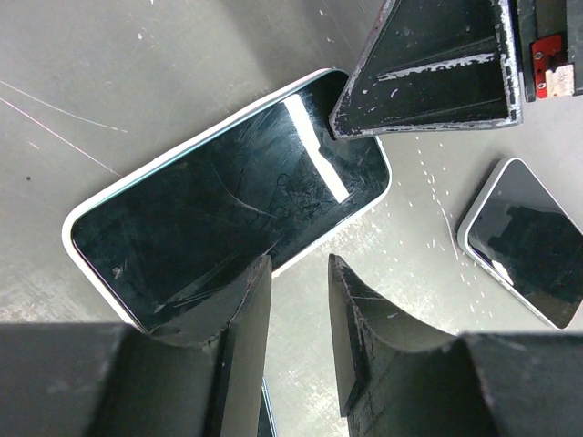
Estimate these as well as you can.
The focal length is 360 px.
**Question:** If I'm looking through this camera, how far away is the surface at (291, 350)? Tell me briefly.
**Answer:** Around 19.9 centimeters.

**Question:** The surface at (518, 260) nearer to the lens than the surface at (91, 92)? (yes/no)
**Answer:** no

**Question:** Report the point-to-point distance between the surface at (291, 350) and the surface at (172, 323). Tell me briefly.
**Answer:** ~13.2 centimeters

**Question:** Give the depth of the surface at (440, 115) relative to the camera. Tell me briefly.
**Answer:** About 13.8 centimeters.

